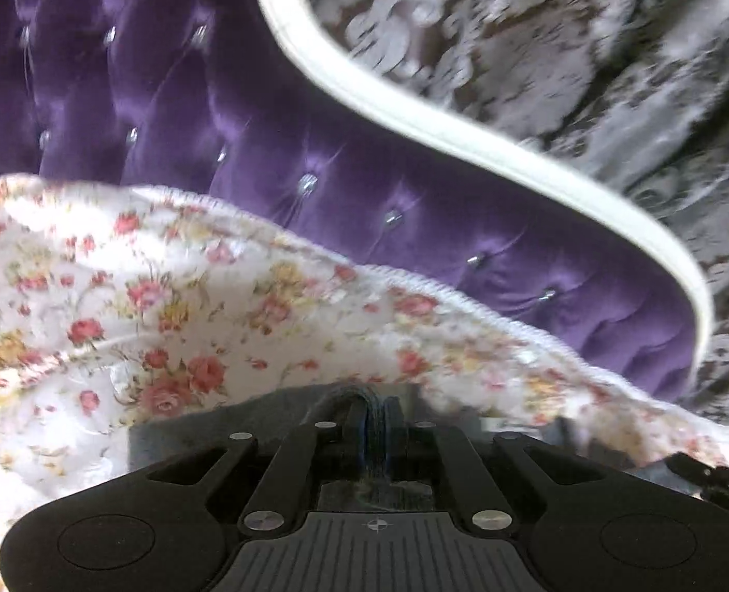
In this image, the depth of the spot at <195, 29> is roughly ten inches.
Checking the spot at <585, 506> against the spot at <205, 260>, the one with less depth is the spot at <585, 506>.
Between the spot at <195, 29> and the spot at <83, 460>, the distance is fourteen inches.
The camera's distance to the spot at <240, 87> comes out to twelve inches.
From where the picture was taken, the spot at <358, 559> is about two inches away.
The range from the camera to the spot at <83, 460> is five inches.
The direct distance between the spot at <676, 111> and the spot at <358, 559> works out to nineteen inches.
